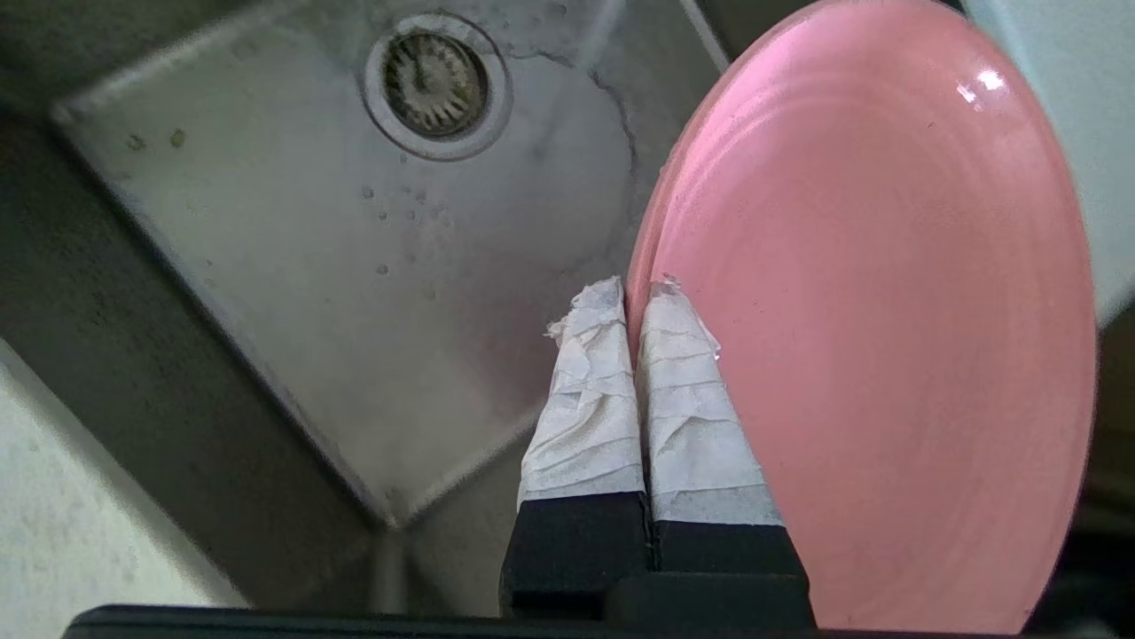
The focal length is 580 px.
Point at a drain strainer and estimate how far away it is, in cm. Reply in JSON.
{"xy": [435, 76], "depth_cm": 46.9}
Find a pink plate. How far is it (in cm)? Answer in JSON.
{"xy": [864, 232], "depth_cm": 18.1}
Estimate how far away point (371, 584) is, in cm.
38.1
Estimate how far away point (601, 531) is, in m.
0.077
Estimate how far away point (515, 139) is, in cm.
48.6
